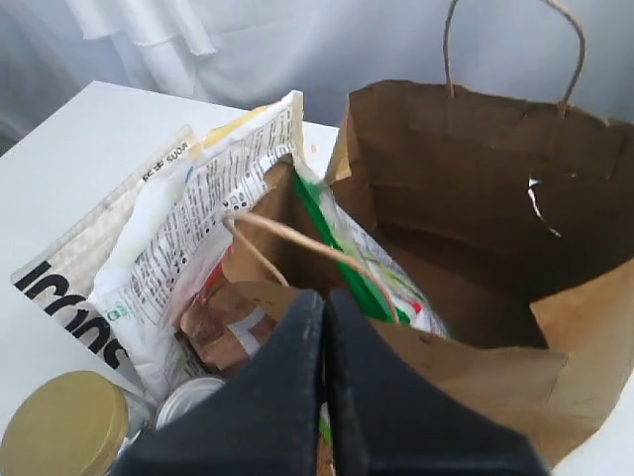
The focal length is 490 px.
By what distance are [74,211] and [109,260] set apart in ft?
1.51

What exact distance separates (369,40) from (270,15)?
17.2 cm

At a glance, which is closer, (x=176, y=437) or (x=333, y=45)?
(x=176, y=437)

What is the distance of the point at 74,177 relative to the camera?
0.84 m

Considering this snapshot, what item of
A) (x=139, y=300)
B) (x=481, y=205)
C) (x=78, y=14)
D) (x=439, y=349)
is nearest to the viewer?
(x=439, y=349)

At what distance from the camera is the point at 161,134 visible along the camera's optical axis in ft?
2.85

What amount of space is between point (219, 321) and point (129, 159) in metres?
0.49

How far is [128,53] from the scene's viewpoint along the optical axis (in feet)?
3.11

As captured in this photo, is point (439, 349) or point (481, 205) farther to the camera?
point (481, 205)

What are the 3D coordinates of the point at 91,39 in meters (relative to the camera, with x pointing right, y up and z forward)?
(-0.424, 0.336, 0.931)

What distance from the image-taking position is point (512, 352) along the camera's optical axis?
0.792 ft

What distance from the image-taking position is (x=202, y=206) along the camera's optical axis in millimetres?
447

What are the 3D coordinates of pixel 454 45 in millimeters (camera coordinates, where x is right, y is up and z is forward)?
(201, 251, 715)

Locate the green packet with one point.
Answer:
(370,264)

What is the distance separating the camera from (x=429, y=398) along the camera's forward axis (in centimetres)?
6.9

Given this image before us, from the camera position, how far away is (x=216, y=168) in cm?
43.4

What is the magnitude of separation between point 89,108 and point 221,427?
3.467 ft

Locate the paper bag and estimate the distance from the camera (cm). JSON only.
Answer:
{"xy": [475, 198], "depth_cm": 43.1}

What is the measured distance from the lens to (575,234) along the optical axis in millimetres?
389
